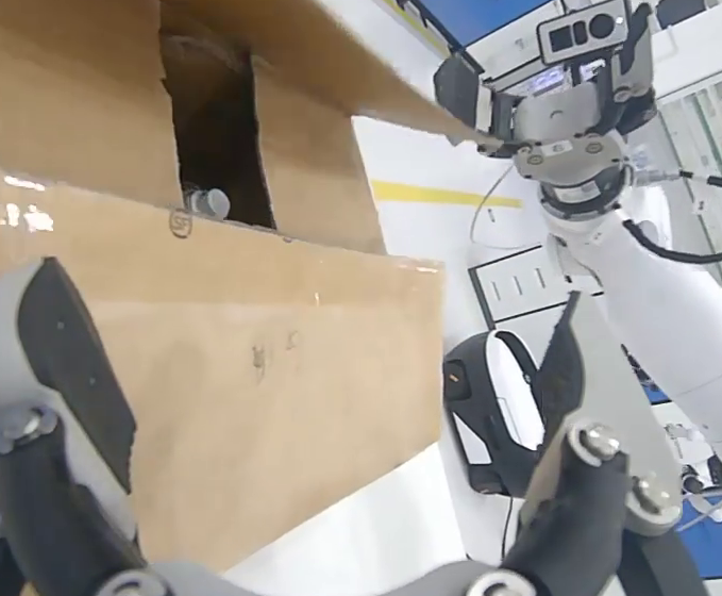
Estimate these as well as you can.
Prompt: between the point at column 350, row 517 and the point at column 201, row 61 which is further from camera
Response: point at column 350, row 517

Prompt: Tell me how far it is between the point at column 631, row 96 and the point at column 702, row 43. Give it in inches. Number only.
Response: 237.8

Prompt: Let me know the depth of the point at column 631, row 96. Give it in inches. Number only.
Response: 12.3

Prompt: Is it more than 4 inches from the camera to the point at column 637, row 509? (yes/no)
Response: no

